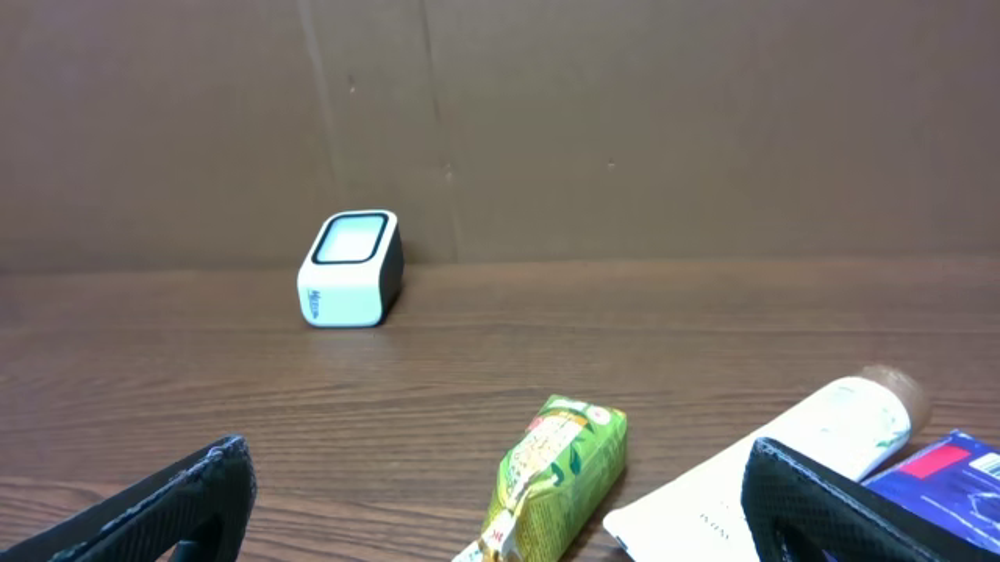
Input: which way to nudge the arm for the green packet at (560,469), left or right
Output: Right
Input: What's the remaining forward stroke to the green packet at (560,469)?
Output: 0.126 m
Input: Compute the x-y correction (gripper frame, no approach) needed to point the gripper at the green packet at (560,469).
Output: 0.033 m to the right, 0.128 m down
